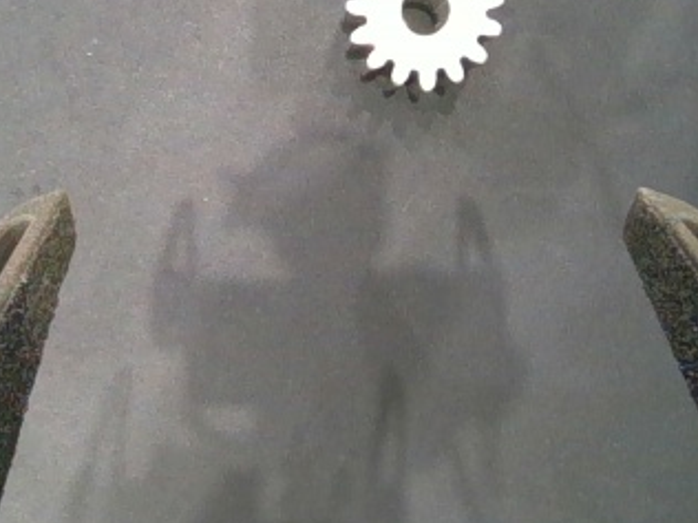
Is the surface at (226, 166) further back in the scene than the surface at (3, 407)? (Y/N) Y
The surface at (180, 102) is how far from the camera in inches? 10.1
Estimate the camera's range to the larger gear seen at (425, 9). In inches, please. 9.8
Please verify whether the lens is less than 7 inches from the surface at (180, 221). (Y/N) N
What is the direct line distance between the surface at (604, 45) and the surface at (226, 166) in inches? 5.6
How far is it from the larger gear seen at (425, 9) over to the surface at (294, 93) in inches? 2.1
